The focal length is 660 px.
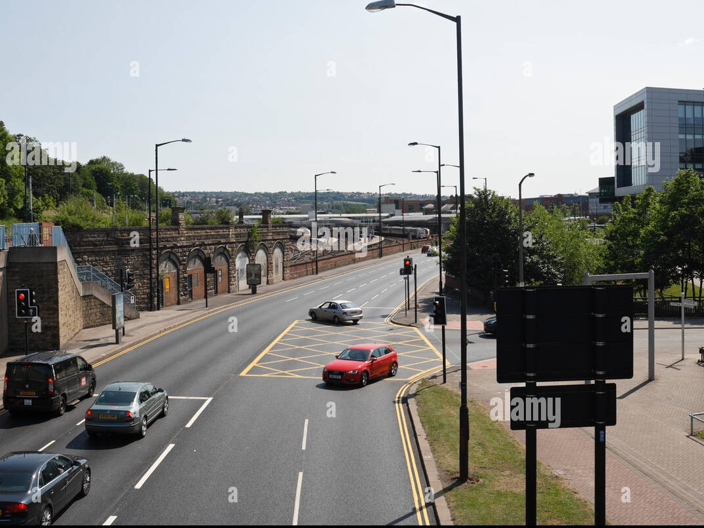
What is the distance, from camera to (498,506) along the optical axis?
14.4 m

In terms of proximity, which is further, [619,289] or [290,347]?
[290,347]

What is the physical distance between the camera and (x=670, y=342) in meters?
39.2

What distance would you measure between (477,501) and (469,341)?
23.9 metres

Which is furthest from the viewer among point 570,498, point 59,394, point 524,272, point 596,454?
point 524,272

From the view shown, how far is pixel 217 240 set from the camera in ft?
182

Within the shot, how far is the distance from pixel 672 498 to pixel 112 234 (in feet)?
123

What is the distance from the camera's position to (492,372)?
98.5ft

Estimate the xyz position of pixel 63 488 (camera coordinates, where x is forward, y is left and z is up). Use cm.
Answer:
(1379, 612, -477)

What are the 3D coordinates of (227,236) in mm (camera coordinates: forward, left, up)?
(57378, 10887, 2373)

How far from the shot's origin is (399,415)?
22.5m

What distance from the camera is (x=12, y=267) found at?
31851 millimetres

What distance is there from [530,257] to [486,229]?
435 cm

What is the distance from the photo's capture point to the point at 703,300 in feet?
180

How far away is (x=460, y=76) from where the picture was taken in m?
17.7

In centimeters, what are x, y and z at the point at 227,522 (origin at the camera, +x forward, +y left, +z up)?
(1339, 255, -530)

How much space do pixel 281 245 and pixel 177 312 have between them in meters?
24.4

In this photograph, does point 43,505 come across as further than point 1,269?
No

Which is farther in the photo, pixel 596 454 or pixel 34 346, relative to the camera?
pixel 34 346

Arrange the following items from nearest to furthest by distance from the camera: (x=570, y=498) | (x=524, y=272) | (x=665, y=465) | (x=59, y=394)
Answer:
(x=570, y=498), (x=665, y=465), (x=59, y=394), (x=524, y=272)

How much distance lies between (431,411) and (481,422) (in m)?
1.76

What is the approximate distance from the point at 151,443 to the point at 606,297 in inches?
536

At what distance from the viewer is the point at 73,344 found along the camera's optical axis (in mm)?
33322
